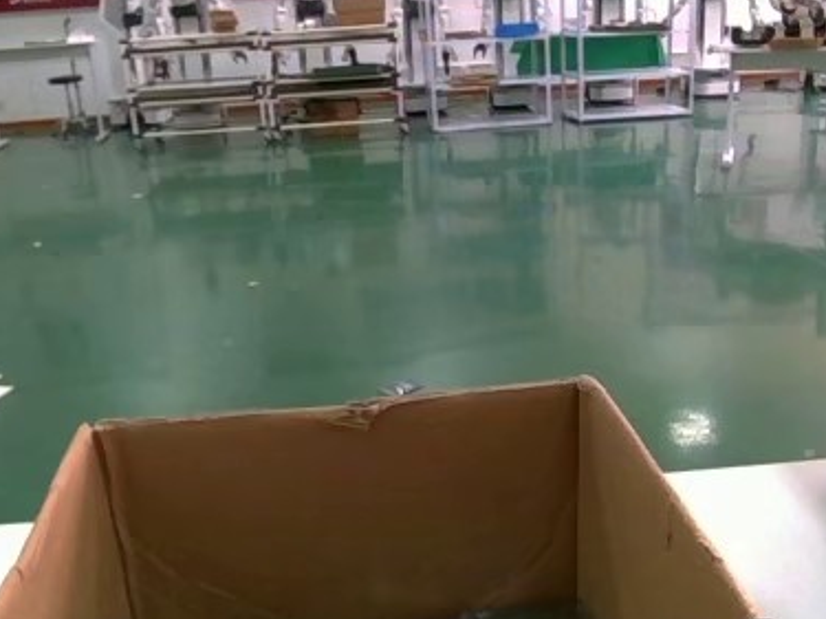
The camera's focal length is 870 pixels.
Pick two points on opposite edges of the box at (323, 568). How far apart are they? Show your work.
Actual span ~ 25.4 cm
Opposite edges: (28, 542), (749, 607)
Span in the image = sqrt((749 - 28)**2 + (607 - 542)**2) = 724 px
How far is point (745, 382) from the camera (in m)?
2.433
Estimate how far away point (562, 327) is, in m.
2.873
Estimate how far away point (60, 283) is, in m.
3.521
